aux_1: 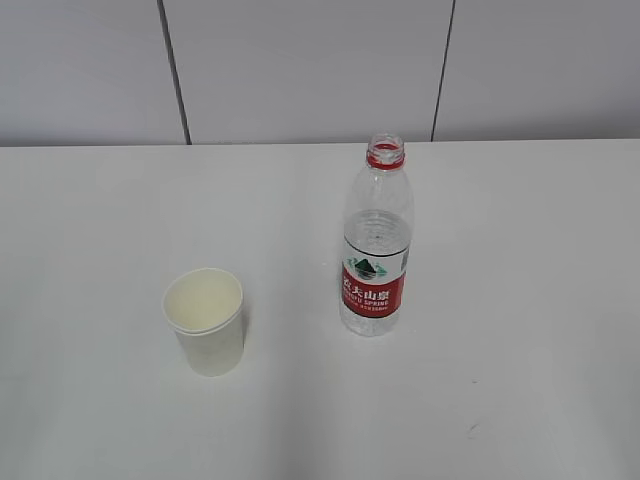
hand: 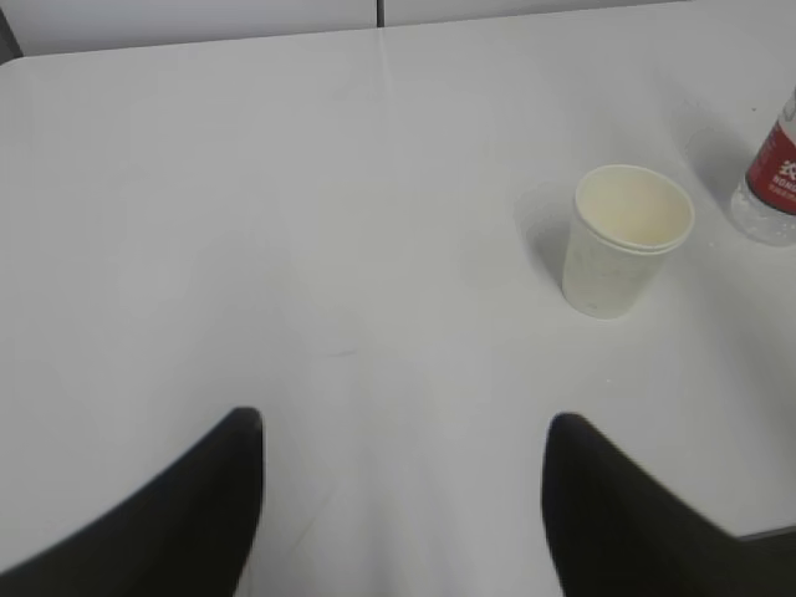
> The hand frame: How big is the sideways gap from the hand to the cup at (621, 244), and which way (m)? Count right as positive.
0.124
